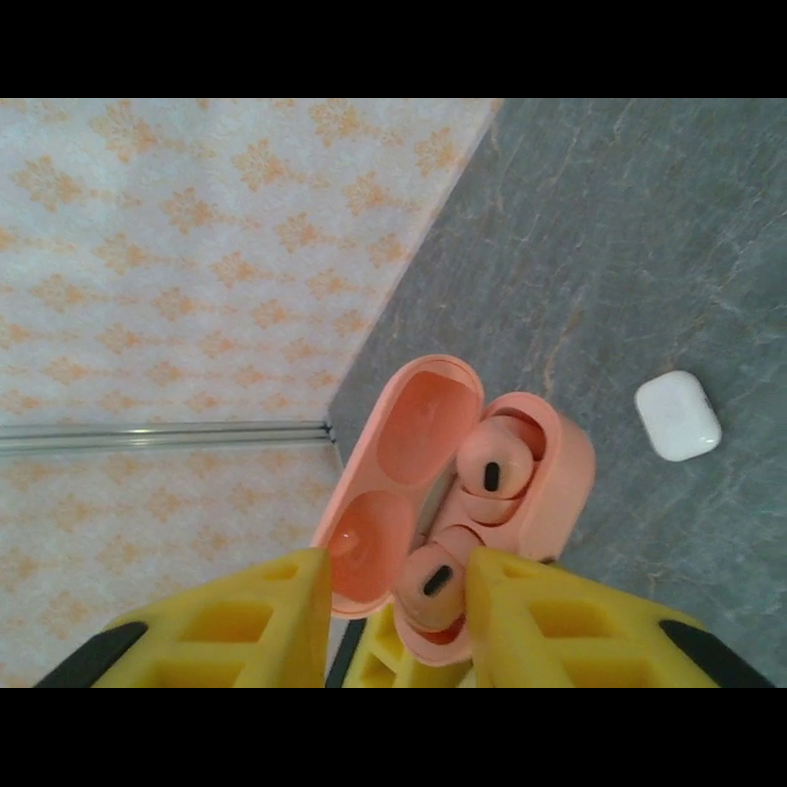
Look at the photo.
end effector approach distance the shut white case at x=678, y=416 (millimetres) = 217
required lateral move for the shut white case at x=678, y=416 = right
